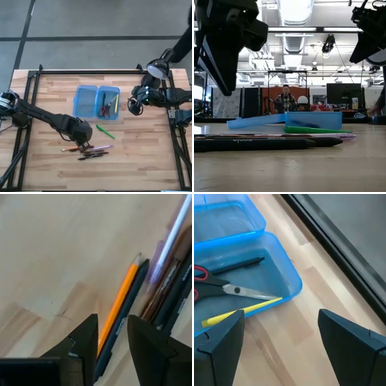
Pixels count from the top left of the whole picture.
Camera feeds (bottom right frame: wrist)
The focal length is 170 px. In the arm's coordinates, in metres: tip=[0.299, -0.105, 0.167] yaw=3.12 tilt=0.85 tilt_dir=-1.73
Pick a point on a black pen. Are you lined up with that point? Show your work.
Black pen: pixel (238, 264)
Spot straight below the gripper: (258, 354)
Offset right in the picture ≈ -0.044 m
Offset up in the picture ≈ 0.151 m
Picture right, in the arm's axes = (cos(yaw), sin(yaw)) = (cos(3.12), sin(3.12)) = (-1.000, 0.022)
Picture up, in the arm's axes = (-sin(yaw), cos(yaw)) = (-0.022, -1.000)
Move = offset right * picture right + offset up * picture up = -0.044 * (-1.000, 0.022) + 0.151 * (-0.022, -1.000) = (0.041, -0.152) m
New position = tip + move = (0.299, -0.105) + (0.041, -0.152) = (0.340, -0.257) m
Length of the move = sqrt(0.041^2 + (-0.152)^2) = 0.157 m
Lined up (within 0.02 m)? 0.157 >= 0.02, so no
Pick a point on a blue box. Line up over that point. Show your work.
Blue box: pixel (283, 266)
Spot straight below the gripper: (258, 354)
Offset right in the picture ≈ 0.041 m
Offset up in the picture ≈ 0.157 m
Picture right, in the arm's axes = (cos(yaw), sin(yaw)) = (cos(3.12), sin(3.12)) = (-1.000, 0.022)
Picture up, in the arm's axes = (-sin(yaw), cos(yaw)) = (-0.022, -1.000)
Move = offset right * picture right + offset up * picture up = 0.041 * (-1.000, 0.022) + 0.157 * (-0.022, -1.000) = (-0.044, -0.156) m
New position = tip + move = (0.299, -0.105) + (-0.044, -0.156) = (0.255, -0.261) m
Length of the move = sqrt((-0.044)^2 + (-0.156)^2) = 0.162 m
Lined up already (within 0.02 m)? 0.162 >= 0.02, so no
